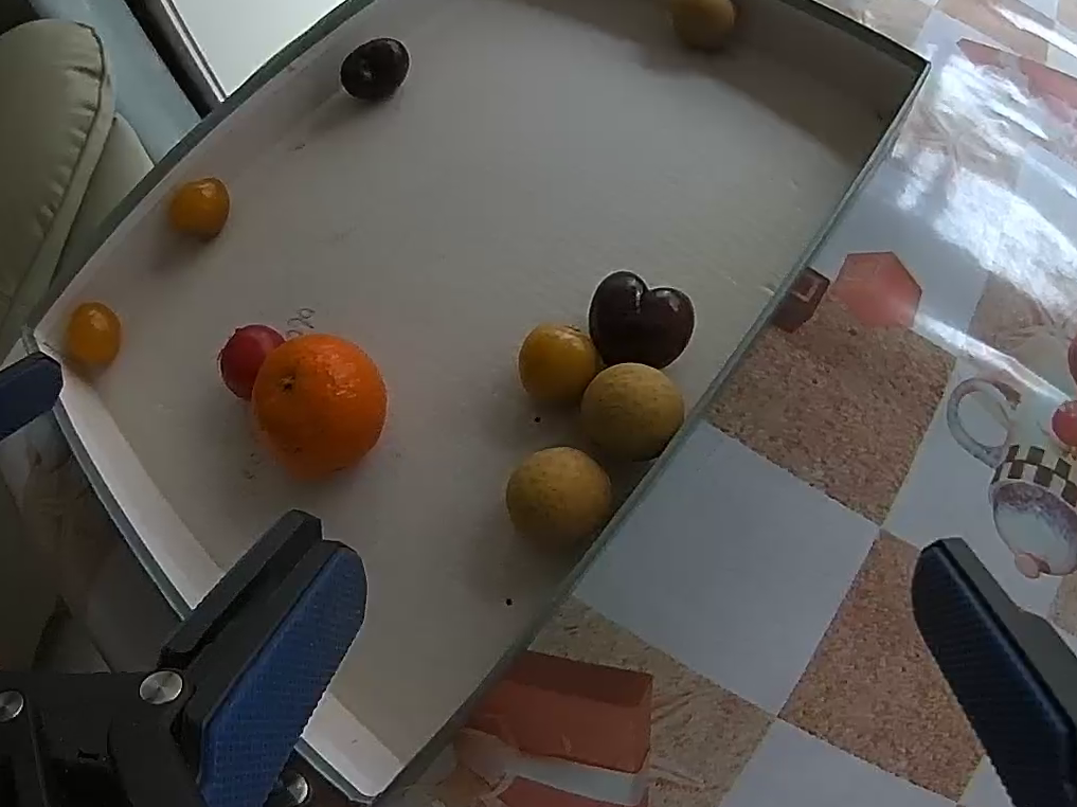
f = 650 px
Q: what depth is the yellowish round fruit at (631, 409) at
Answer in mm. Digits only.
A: 161
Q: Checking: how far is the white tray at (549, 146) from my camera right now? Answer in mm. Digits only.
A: 224
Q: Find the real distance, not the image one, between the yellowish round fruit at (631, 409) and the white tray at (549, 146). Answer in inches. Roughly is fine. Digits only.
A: 4
